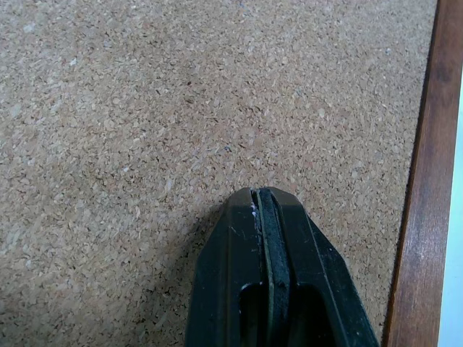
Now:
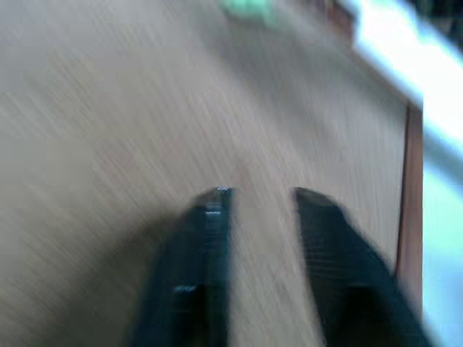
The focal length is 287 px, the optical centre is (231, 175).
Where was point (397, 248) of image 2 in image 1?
[417, 132]
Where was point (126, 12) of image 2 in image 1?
out of view
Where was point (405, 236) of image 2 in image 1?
[430, 117]
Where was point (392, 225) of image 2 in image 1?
[411, 106]
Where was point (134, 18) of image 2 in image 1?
out of view
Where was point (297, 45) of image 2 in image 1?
out of view
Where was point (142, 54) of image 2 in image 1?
out of view
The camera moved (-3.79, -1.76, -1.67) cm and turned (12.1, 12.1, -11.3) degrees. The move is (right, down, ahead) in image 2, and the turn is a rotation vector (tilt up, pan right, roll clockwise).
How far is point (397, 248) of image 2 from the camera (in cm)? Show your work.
Match in image 1: (417, 132)
Lens distortion: small
Corrected for the turn = (417, 132) rotated by (-12.1, -12.1, 11.3) degrees = (339, 222)
Disparity in x = 339 - 397 = -58 px
Pixels from centre = 339 - 231 = 108 px
Depth = (focal length * move right - pixels from centre * move ahead) / disparity = (287 * (-3.79) - 108 * (-1.67)) / (-58) = (-1087.73 - (-180.36)) / (-58) = -907.37 / (-58) = 15.6 cm
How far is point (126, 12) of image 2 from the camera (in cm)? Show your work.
Match in image 1: out of view, so can't triangulate
Depth ≈ 15.5 cm
